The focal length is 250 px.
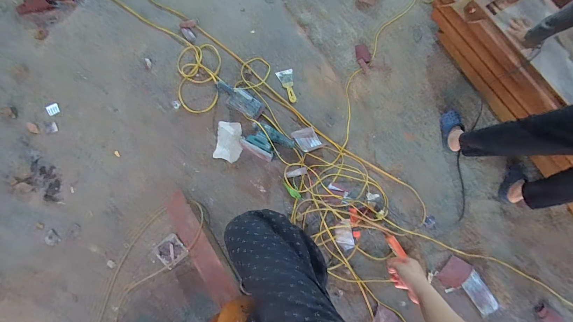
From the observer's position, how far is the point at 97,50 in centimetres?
139.2

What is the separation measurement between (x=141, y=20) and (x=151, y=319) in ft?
5.241

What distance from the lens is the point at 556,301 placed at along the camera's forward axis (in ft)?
3.689

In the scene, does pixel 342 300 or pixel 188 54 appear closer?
pixel 342 300

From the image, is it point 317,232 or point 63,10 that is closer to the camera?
point 317,232

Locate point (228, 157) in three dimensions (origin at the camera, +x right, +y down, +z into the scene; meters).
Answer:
(-0.303, -0.019, 1.295)

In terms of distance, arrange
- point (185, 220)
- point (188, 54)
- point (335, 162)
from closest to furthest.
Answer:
point (185, 220) < point (335, 162) < point (188, 54)

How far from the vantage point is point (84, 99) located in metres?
1.338

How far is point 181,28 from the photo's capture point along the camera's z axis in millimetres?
1426

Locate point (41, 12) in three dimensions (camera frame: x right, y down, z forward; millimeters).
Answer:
(-1433, -867, 1436)

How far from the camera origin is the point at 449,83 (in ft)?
4.442

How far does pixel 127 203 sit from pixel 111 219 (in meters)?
0.101

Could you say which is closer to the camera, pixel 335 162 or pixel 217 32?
pixel 335 162

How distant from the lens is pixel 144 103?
135.4 cm

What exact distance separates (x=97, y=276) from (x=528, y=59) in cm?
216.9

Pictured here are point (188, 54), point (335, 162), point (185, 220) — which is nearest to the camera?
point (185, 220)

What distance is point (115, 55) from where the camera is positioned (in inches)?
54.93

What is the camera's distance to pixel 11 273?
1.133 metres

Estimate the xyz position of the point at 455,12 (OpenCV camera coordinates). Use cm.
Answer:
(80.9, -71.2, 117.4)

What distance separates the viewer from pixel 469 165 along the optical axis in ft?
4.139

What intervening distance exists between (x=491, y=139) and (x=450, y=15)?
641 mm

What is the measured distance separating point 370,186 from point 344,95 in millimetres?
524

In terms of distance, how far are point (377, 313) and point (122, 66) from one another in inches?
72.58
